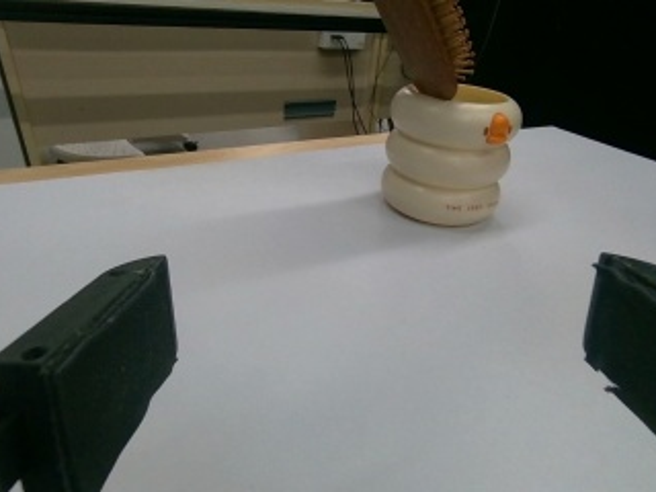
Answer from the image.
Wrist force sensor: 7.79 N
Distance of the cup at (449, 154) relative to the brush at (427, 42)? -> 83 mm
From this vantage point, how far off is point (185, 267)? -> 288 mm
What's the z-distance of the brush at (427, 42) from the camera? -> 292 mm
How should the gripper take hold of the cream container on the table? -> Gently, around its ringed sides.
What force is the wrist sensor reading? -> 7.79 N
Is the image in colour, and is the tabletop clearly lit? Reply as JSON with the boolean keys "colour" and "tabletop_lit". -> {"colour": true, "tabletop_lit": true}
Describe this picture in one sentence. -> Between two dark gripper fingers, a white tabletop holds a cream ringed container with a small orange beak-like detail and a wooden-backed hairbrush at its top.
